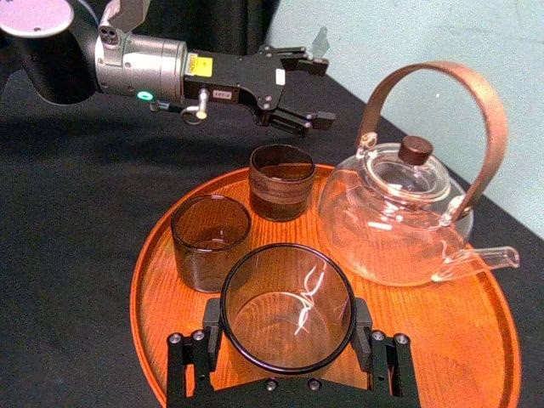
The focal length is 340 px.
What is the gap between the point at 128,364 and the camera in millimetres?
246

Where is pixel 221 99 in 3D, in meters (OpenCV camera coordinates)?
(-0.053, -0.110, 0.337)

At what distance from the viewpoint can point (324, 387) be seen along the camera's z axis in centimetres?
12.3

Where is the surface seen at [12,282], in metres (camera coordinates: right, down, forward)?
(-0.227, 0.064, 0.288)

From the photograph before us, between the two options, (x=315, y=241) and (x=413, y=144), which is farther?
(x=315, y=241)

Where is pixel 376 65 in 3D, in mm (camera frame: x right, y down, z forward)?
(185, -257, 597)

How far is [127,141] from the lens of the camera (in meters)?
0.468

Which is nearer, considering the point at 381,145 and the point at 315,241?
the point at 381,145

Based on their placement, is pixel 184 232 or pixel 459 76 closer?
pixel 459 76

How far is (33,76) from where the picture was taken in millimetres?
301

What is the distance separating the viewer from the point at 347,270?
1.075 ft

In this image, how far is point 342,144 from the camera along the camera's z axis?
51.7 centimetres

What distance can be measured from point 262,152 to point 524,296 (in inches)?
11.97

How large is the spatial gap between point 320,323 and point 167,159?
0.330 meters

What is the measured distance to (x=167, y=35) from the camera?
0.867m

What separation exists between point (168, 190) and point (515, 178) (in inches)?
16.82

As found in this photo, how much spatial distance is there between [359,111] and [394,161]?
0.338 metres

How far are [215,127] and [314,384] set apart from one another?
45.3 cm

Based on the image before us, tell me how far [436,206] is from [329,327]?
0.156m

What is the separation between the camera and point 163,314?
10.81 inches

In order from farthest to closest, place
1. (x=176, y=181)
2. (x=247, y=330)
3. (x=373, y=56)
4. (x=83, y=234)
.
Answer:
(x=373, y=56) → (x=176, y=181) → (x=83, y=234) → (x=247, y=330)

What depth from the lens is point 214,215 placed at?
1.047 ft

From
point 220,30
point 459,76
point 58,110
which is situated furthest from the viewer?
point 220,30
